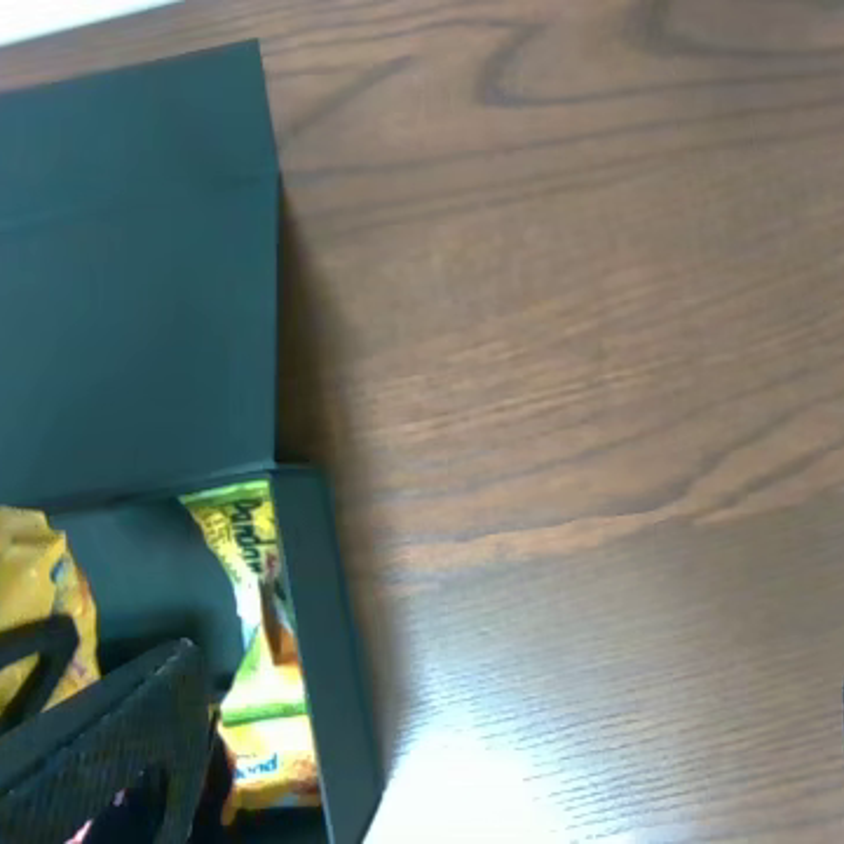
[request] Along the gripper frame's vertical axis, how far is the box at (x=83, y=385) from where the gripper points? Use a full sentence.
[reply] In gripper coordinates, the vertical correction needed to align with the box at (x=83, y=385) is 65 millimeters down.
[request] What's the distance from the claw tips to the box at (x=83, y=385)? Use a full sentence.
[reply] The gap from the gripper tips to the box at (x=83, y=385) is around 341 millimeters.
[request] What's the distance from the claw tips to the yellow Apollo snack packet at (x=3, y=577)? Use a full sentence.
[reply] The gap from the gripper tips to the yellow Apollo snack packet at (x=3, y=577) is around 243 millimeters.
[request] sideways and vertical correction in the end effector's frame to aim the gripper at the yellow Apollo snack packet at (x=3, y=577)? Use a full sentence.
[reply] The sideways and vertical offset from the gripper's axis to the yellow Apollo snack packet at (x=3, y=577) is 178 millimeters left and 87 millimeters down.
